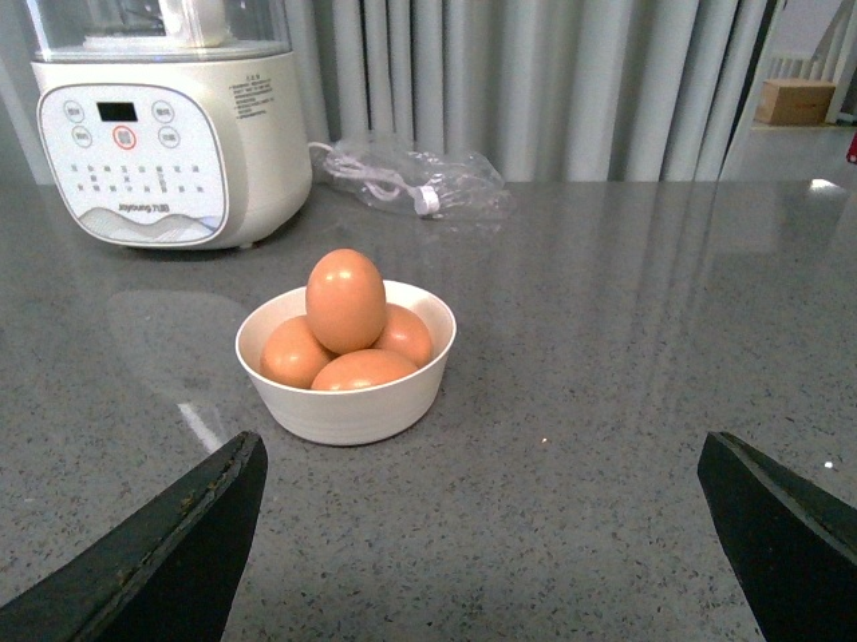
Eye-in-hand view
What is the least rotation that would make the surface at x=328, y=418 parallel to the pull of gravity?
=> 15 degrees.
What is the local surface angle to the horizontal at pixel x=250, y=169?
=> 88 degrees.
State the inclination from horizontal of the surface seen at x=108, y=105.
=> 89 degrees.
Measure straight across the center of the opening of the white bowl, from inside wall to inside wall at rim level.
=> 108 mm.
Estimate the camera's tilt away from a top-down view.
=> 60 degrees.
